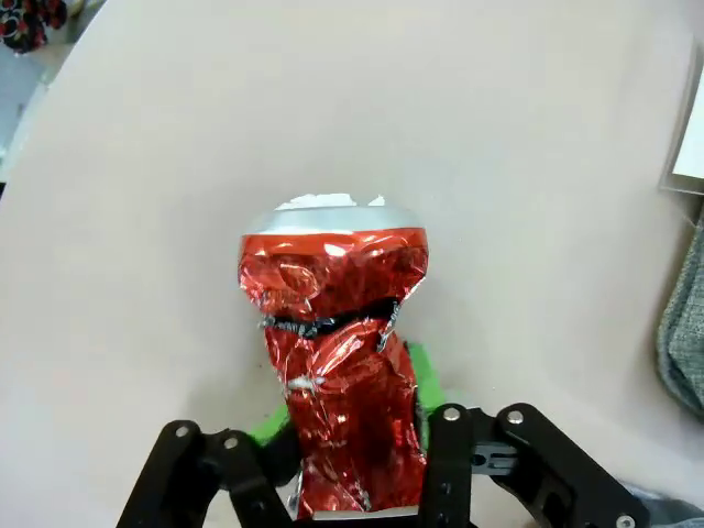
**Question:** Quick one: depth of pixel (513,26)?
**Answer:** Pixel (513,26) sits about 14.8cm away.

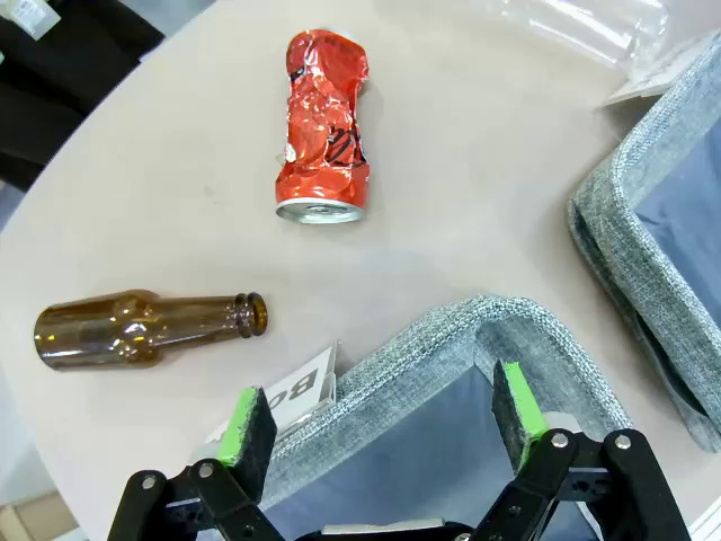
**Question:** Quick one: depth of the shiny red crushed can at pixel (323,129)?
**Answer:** The shiny red crushed can at pixel (323,129) sits about 22.7cm away.

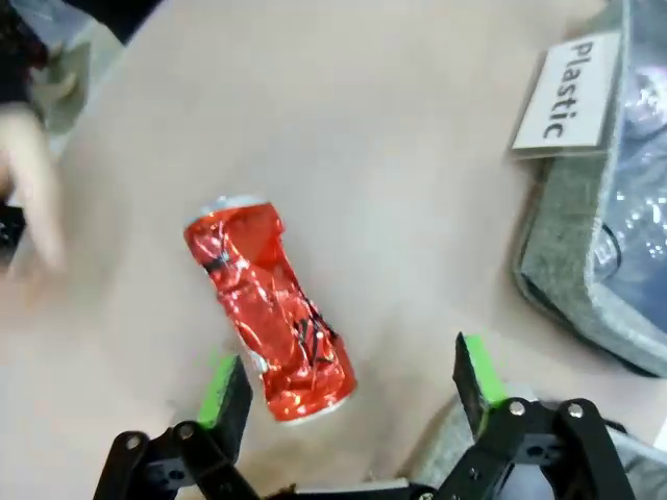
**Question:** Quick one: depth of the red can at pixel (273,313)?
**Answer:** The red can at pixel (273,313) sits about 19.7cm away.

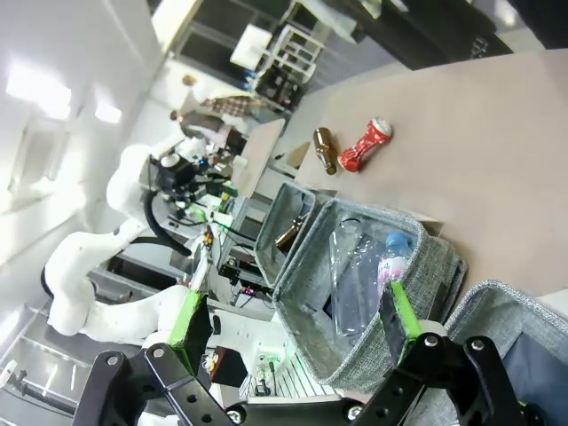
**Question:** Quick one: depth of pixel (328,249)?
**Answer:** Pixel (328,249) sits about 61.0cm away.

